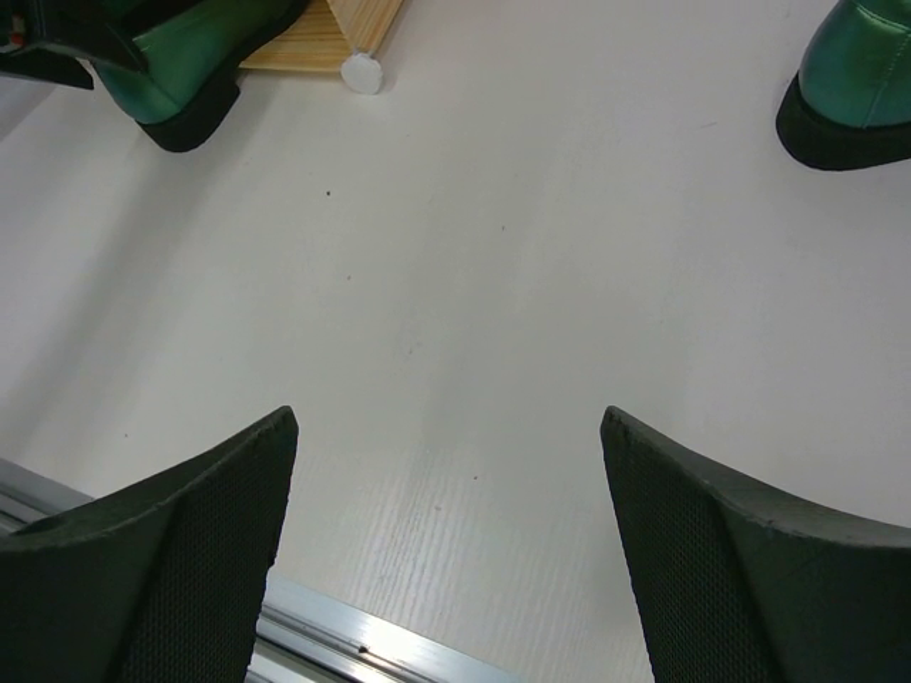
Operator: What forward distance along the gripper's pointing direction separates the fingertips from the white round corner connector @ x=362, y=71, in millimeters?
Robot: Around 404 mm forward.
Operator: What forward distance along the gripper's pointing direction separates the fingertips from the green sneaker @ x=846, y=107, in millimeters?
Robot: Around 228 mm forward.
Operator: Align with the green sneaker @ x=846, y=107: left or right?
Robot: Right, judging by the image.
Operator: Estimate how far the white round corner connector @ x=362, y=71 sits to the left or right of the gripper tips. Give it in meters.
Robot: Estimate: 0.073 m to the left.
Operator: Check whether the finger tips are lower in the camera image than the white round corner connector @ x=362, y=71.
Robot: Yes.
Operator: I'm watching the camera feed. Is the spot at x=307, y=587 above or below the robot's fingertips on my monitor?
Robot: The spot at x=307, y=587 appears below the robot's fingertips in the photo.
